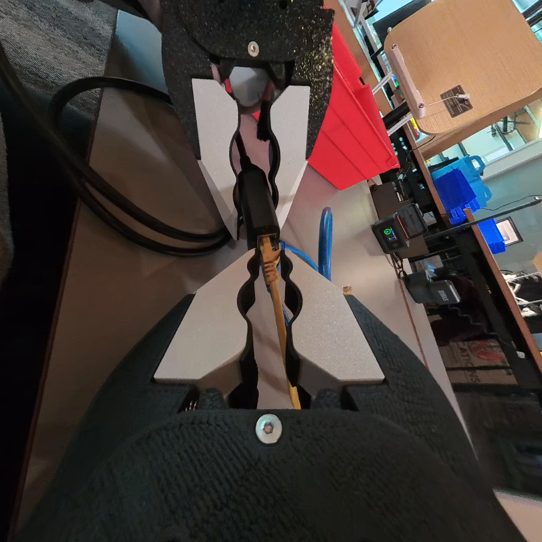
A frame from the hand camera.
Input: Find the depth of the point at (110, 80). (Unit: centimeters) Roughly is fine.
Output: 16 cm or so.
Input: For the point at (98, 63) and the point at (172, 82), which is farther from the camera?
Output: The point at (98, 63) is the more distant one.
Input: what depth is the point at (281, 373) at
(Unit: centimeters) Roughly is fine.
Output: Around 19 cm.
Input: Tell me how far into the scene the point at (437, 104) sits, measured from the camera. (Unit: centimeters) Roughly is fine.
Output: That's 54 cm.
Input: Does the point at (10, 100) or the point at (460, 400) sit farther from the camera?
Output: Probably the point at (460, 400).
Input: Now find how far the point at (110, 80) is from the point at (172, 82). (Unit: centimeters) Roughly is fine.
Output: Roughly 7 cm in a straight line.
